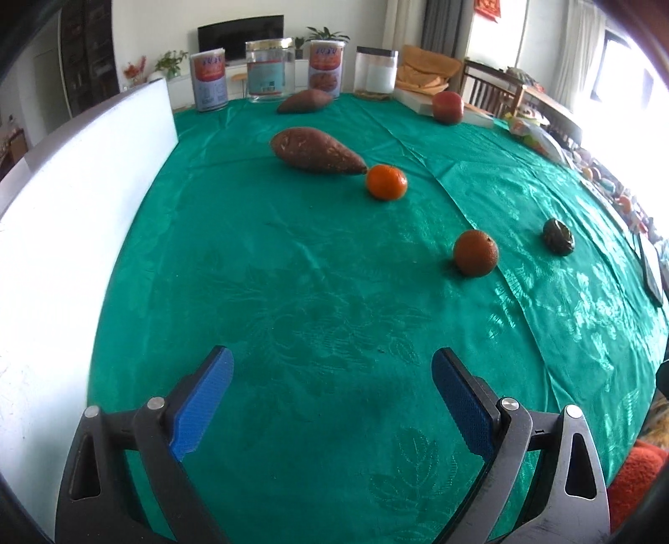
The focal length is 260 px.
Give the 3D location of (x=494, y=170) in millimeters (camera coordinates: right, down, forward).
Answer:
(220, -143, 277)

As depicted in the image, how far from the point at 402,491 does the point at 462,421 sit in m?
0.046

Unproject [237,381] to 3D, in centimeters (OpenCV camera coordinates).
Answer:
(-4.5, 5.0, 11.0)

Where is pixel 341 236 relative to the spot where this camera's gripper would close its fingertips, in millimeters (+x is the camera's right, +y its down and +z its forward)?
(7, -62, 42)

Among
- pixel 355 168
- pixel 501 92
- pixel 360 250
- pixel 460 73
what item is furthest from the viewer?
pixel 460 73

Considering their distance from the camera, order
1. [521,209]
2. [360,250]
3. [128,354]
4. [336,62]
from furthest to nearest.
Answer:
1. [336,62]
2. [521,209]
3. [360,250]
4. [128,354]

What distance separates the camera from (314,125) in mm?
302

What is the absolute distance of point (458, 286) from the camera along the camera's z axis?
0.154 meters

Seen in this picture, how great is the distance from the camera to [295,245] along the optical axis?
16.5 cm

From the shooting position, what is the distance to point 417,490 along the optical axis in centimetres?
8.2

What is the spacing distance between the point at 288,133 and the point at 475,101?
2.421 m

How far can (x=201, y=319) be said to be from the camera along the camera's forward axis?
0.129 meters

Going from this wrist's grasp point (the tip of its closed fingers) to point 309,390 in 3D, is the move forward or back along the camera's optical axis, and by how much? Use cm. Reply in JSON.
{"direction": "back", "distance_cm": 1.9}

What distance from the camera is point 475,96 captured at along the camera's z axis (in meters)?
1.609

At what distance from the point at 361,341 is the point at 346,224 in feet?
0.289

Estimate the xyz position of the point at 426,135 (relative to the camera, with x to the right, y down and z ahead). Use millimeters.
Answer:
(139, -206, 318)

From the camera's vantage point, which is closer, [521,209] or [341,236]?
[341,236]

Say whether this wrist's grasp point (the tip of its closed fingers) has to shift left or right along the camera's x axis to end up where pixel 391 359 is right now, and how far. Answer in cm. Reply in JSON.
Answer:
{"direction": "right", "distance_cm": 3.0}

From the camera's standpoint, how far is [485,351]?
125mm

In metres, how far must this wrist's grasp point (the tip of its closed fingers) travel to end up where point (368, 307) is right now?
0.029

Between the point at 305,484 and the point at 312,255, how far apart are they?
12.9 cm

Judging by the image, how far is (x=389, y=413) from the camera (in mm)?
106

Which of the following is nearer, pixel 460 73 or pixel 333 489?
pixel 333 489

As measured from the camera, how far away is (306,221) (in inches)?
7.10

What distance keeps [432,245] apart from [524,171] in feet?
1.000

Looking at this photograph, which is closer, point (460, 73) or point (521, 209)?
point (521, 209)

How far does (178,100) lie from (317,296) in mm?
2914
